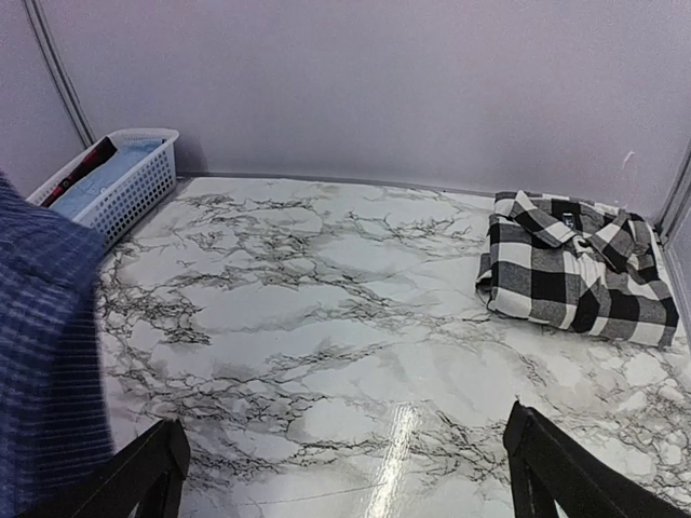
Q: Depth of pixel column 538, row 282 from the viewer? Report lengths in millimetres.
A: ~338 millimetres
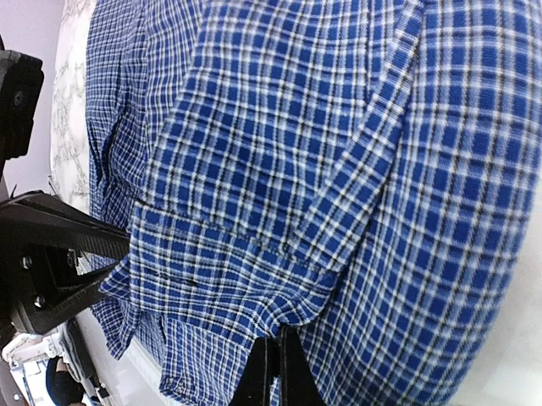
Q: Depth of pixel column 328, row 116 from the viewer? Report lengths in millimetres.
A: ~80 millimetres
